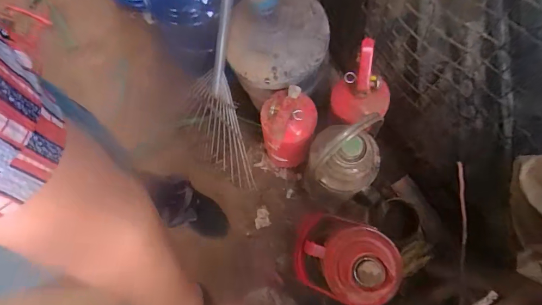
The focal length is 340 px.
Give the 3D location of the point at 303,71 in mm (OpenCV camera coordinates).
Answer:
(70, -177, 729)

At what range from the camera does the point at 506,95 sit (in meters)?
0.671

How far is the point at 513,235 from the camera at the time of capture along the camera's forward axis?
617 millimetres

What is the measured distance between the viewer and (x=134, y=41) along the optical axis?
1.343 meters

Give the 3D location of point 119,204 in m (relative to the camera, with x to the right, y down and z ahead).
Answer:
(-0.121, 0.042, 0.269)

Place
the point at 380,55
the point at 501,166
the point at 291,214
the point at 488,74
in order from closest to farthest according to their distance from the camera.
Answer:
1. the point at 488,74
2. the point at 501,166
3. the point at 380,55
4. the point at 291,214

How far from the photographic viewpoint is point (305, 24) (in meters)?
0.732

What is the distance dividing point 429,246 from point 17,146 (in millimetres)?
996

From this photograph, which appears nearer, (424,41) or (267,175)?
(424,41)

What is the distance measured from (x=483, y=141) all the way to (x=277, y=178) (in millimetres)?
550

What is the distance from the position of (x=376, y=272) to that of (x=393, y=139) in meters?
0.514

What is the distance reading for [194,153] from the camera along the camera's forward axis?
105.3cm

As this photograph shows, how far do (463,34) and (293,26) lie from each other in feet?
1.111

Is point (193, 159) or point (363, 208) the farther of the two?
point (193, 159)

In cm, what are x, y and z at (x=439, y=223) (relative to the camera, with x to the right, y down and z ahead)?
(44.8, 18.7, 89.2)

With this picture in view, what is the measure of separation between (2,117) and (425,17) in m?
0.744

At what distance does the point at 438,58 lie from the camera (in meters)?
0.722

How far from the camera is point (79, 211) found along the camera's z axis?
0.814ft

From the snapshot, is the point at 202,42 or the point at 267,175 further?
the point at 267,175

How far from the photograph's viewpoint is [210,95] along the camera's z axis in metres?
0.866

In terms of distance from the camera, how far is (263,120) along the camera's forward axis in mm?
744

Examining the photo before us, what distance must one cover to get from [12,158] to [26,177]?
1.5 centimetres

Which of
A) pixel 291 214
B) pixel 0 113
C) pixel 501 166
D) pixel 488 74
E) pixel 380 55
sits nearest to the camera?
pixel 0 113
